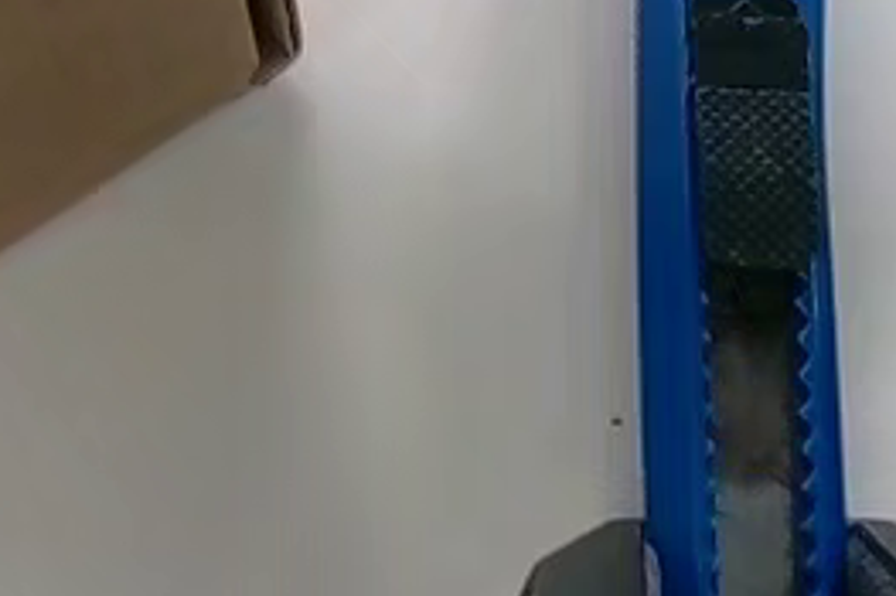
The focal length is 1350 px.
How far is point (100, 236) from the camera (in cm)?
11.6
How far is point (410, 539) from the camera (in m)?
0.11
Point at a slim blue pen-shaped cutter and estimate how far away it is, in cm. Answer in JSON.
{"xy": [747, 515], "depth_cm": 9.7}
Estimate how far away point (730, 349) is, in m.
0.10
